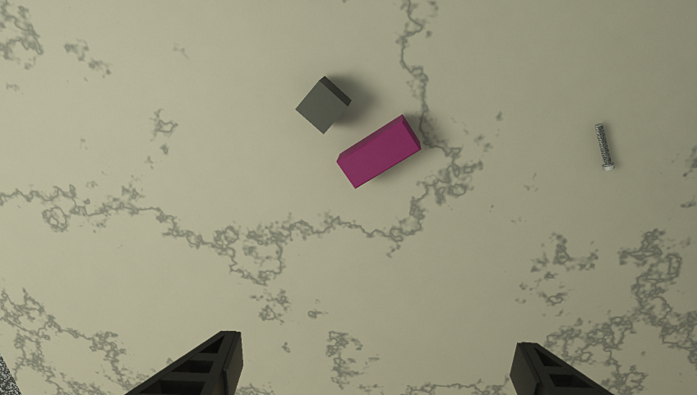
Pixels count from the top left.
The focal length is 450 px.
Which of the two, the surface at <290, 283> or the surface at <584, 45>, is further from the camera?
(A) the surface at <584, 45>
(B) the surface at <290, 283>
B
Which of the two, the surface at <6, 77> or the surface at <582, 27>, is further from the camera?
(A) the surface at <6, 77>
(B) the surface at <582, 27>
A
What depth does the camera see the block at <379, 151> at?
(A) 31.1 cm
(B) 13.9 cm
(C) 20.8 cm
A
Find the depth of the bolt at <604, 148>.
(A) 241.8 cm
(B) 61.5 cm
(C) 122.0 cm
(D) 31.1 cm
D
